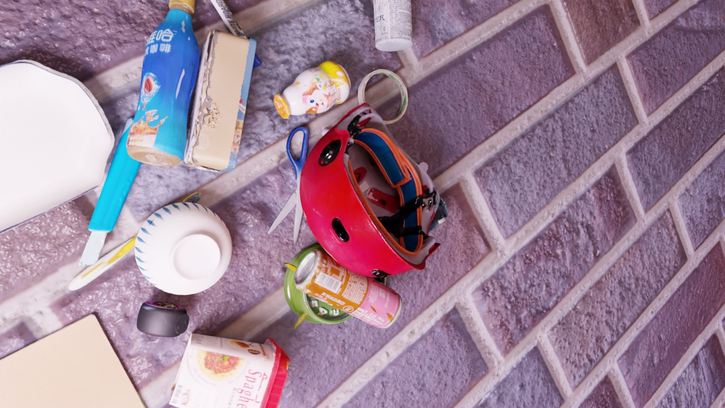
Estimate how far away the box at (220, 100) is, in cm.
65.8
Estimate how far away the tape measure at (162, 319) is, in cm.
64.1
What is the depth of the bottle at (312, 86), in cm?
73.3
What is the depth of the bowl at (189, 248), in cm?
64.2
